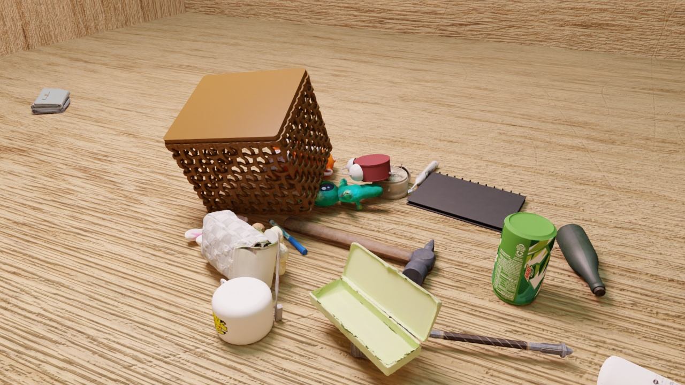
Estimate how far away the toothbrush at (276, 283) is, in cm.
75.5
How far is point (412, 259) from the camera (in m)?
0.952
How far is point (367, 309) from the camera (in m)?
0.698
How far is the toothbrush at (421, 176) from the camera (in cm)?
122.5
